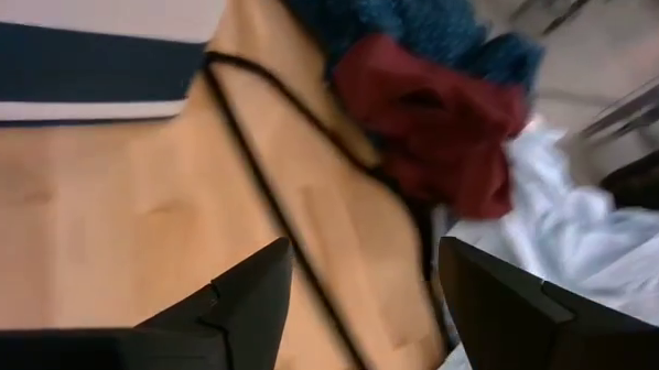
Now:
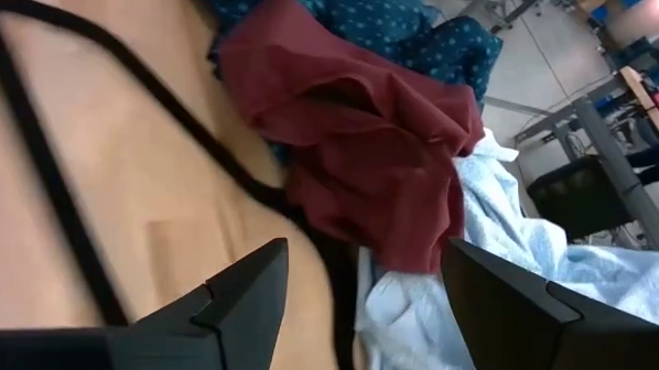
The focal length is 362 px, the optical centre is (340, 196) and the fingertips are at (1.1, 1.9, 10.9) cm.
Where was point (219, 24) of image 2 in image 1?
[328, 54]
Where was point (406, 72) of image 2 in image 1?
[466, 80]
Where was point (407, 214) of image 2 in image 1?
[470, 179]
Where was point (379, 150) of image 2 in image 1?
[448, 136]
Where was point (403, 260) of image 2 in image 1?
[469, 210]
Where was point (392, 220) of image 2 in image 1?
[459, 186]
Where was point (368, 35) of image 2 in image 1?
[436, 53]
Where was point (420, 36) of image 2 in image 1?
[475, 51]
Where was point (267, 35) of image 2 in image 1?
[369, 62]
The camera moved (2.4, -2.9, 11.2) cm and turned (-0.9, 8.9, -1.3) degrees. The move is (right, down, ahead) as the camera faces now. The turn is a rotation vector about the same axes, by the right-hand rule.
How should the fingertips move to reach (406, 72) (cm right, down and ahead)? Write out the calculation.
Same point in image 1: (466, 80)
Lens distortion: small
Corrected for the turn = (466, 80) rotated by (0.9, -8.9, 1.3) degrees = (409, 81)
Parallax in y = 81 - 72 = 9 px, too small to triangulate
Depth ≈ 28.4 cm
Right of the camera = (x - centre x) * depth / focal length = (406 - 340) * 28.4 / 362 = 5.2 cm
Down from the camera = (y - centre y) * depth / focal length = (72 - 196) * 28.4 / 362 = -9.7 cm
From the fingertips = (right, down, depth) - fingertips = (5.2, -9.7, 28.4) - (1.1, 1.9, 10.9) = (4.1, -11.6, 17.5) cm
Would closing now pinch that exact spot? no
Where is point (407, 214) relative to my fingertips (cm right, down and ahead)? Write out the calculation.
Same point in image 1: (470, 179)
Lens distortion: small
Corrected for the turn = (470, 179) rotated by (0.9, -8.9, 1.3) degrees = (410, 176)
Parallax in y = 176 - 214 = -38 px
Pixels from centre = 176 - 196 = -20 px
Depth = (focal length * move down - pixels from centre * move ahead) / parallax = (362 * (-2.9) - (-20) * 11.2) / (-38) = (-1049.8 - (-224)) / (-38) = -825.8 / (-38) = 21.7 cm
Right of the camera = (x - centre x) * depth / focal length = (407 - 340) * 21.7 / 362 = 4.0 cm
Down from the camera = (y - centre y) * depth / focal length = (214 - 196) * 21.7 / 362 = 1.1 cm
From the fingertips = (right, down, depth) - fingertips = (4.0, 1.1, 21.7) - (1.1, 1.9, 10.9) = (2.9, -0.8, 10.8) cm
Would closing now pinch that exact spot? no
